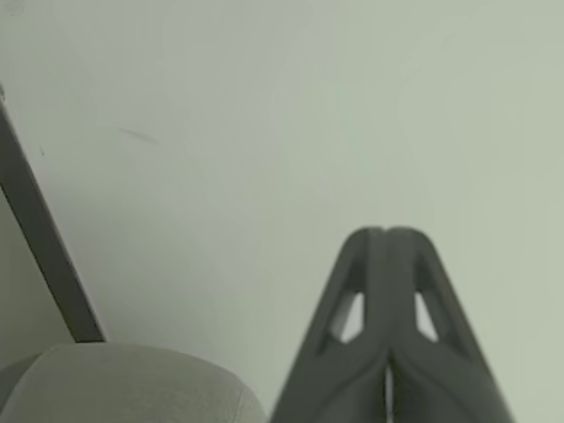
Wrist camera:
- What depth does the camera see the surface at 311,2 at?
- about 72.0 centimeters
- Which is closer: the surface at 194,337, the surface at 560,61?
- the surface at 560,61
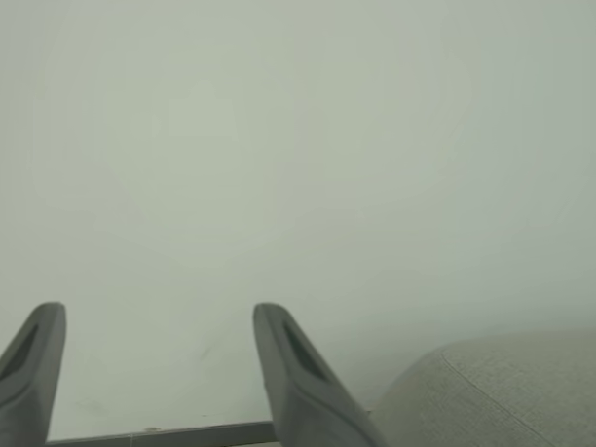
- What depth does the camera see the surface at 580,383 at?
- about 51.0 centimeters
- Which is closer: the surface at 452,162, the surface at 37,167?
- the surface at 37,167
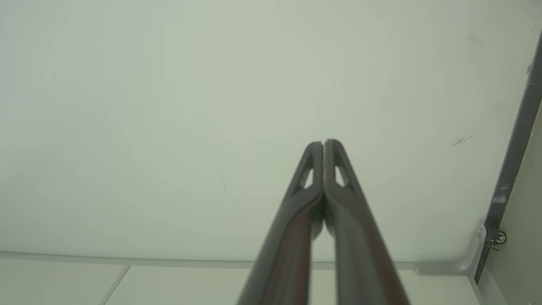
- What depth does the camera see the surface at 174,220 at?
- about 102.5 centimeters
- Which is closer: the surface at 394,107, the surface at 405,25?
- the surface at 405,25
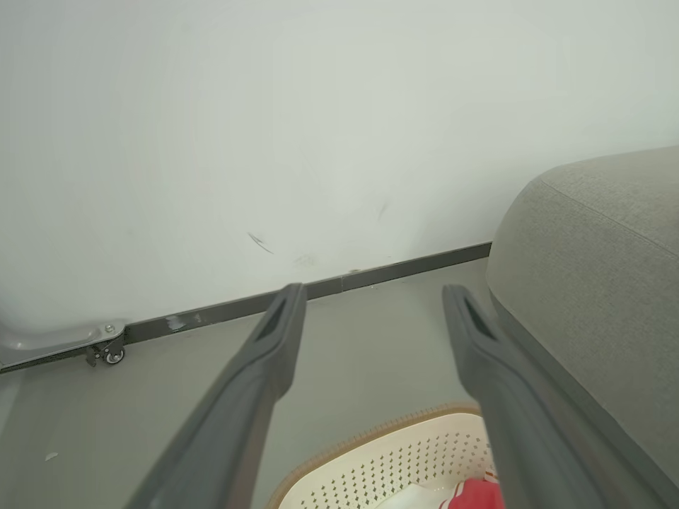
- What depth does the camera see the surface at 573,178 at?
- about 46.9 centimeters
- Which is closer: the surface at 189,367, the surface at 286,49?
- the surface at 286,49
